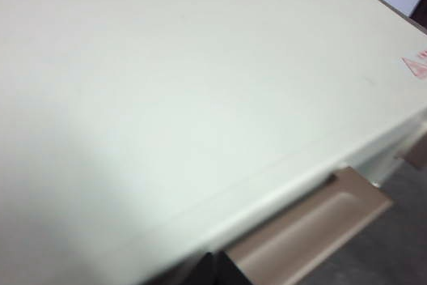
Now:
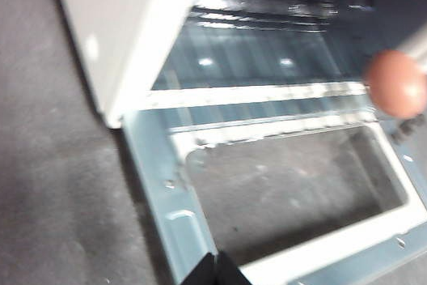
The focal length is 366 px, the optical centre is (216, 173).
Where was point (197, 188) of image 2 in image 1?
out of view
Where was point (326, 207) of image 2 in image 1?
out of view
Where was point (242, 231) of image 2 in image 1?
out of view
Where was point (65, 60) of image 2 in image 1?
out of view
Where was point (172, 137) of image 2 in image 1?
out of view
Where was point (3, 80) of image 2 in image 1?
out of view
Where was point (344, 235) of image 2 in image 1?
out of view
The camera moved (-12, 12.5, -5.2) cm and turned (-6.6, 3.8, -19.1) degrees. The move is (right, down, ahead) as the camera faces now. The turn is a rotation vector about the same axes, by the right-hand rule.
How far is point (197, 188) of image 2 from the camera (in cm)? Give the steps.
Same point in image 1: out of view, so can't triangulate
Depth: about 30.2 cm
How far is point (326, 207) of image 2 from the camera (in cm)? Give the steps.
Same point in image 1: out of view, so can't triangulate
Depth: about 35.8 cm
